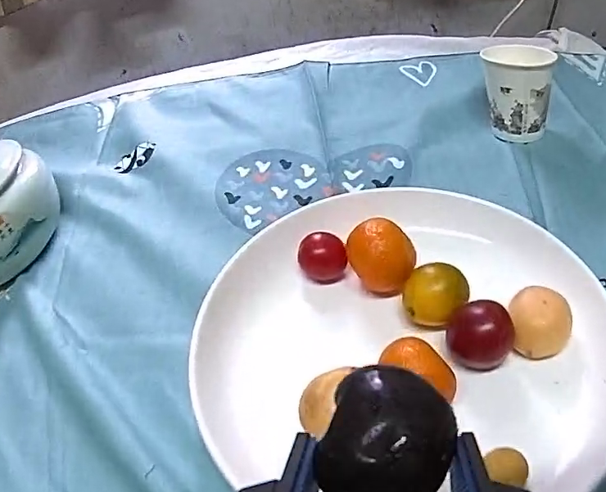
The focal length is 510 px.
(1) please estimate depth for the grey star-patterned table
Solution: Grey star-patterned table not found
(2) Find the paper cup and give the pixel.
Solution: (517,93)
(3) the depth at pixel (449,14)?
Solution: Approx. 103.4 centimetres
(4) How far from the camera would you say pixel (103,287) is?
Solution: Approx. 36.2 centimetres
